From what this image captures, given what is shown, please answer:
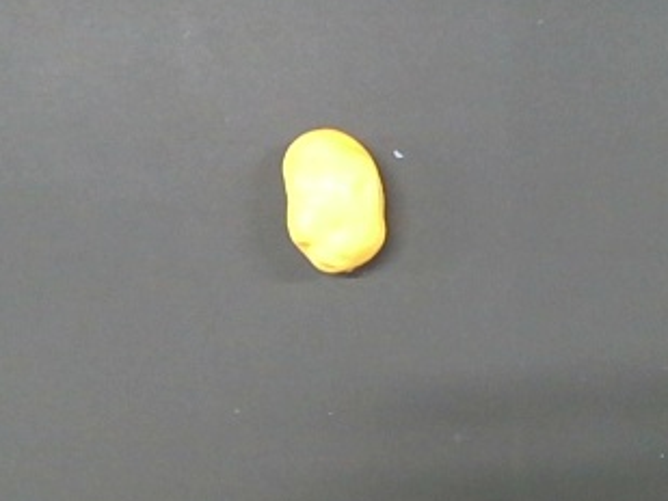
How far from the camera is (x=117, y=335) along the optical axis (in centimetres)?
59.9

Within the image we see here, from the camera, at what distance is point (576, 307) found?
58.9cm

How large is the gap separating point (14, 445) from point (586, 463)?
0.42 m

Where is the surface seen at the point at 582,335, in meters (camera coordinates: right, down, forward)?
(0.176, 0.061, 0.591)

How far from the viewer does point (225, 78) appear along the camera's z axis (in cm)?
58.1

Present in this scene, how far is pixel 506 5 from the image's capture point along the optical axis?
571 millimetres

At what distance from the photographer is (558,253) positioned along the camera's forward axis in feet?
1.92

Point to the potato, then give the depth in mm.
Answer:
[338, 201], 534 mm

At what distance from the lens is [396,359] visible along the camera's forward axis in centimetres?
59.7

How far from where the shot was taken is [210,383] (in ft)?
1.97

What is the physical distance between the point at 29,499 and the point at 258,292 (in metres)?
0.23

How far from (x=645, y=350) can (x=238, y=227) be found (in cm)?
30.1

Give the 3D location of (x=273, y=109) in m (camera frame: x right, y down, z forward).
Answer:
(-0.042, -0.097, 0.583)

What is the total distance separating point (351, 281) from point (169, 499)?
211 mm

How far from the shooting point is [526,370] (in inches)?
23.41
